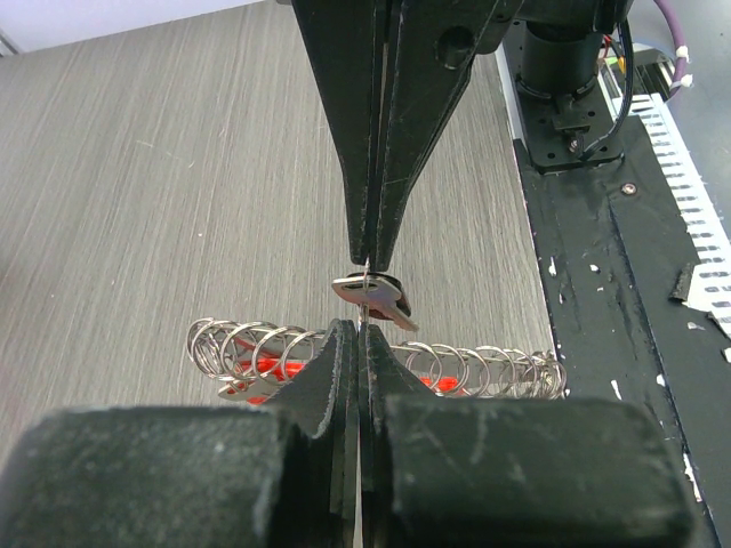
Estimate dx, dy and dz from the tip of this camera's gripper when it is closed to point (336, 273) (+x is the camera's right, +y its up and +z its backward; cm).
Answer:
(-2.1, 2.1, -21.6)

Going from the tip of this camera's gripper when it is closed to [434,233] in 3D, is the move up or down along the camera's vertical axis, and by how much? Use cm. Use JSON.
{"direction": "up", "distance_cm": 5.3}

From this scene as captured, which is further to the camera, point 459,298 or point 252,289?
point 252,289

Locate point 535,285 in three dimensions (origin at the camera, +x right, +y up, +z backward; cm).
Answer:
(12.2, -0.7, -32.4)

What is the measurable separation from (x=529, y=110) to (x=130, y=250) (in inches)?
15.35

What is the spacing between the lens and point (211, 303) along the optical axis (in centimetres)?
37.7

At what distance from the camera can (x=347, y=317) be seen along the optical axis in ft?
1.128

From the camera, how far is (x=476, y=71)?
1.451 feet

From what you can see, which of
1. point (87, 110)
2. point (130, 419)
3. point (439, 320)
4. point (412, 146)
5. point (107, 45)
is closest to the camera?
point (130, 419)

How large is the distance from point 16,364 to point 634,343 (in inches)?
19.47

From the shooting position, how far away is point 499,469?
3.1 centimetres

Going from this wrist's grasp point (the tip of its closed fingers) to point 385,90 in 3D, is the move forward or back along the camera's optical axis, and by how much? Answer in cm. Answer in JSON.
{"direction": "back", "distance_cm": 4.0}

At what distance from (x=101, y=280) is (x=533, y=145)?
40.7 cm

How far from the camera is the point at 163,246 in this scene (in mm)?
419

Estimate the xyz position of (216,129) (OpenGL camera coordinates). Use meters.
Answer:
(-0.162, 0.159, -0.483)

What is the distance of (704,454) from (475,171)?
25.3 cm

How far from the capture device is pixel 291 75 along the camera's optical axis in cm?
50.1

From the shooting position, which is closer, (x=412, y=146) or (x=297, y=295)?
(x=412, y=146)

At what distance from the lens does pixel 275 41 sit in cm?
53.9

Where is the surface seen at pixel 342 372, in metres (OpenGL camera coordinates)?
(-0.005, -0.021, -0.098)

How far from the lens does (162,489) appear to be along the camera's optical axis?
0.030 m

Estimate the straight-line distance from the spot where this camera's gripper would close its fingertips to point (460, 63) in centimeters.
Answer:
8.6

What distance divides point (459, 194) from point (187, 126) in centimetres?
31.8

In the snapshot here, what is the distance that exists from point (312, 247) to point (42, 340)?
25.7cm

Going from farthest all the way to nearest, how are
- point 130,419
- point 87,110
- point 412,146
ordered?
point 87,110 > point 412,146 > point 130,419

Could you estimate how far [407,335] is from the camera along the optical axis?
32.7 centimetres

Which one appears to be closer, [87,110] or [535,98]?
[535,98]
